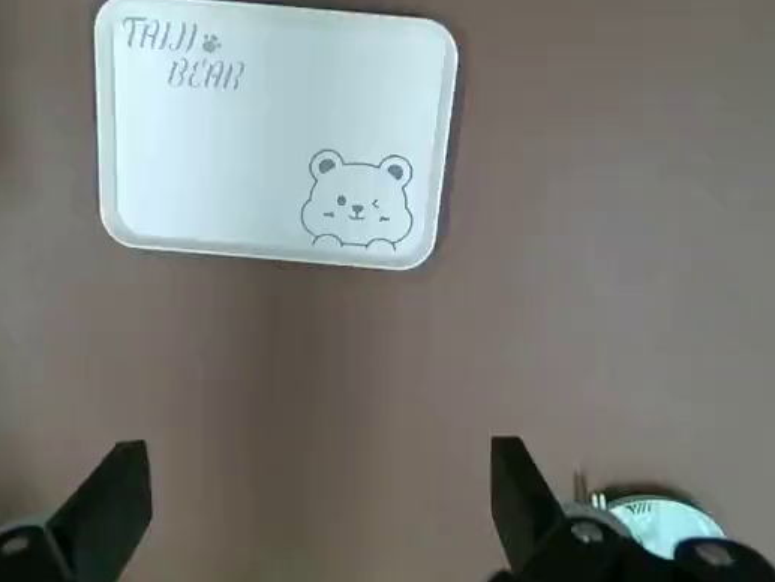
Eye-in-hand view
To face the bear drawing located at [357, 206] head-on, the hand should translate 0.01 metres right and 0.04 metres up.
The remaining forward travel before the fingers are even with the bear drawing located at [357, 206] is 0.39 metres.
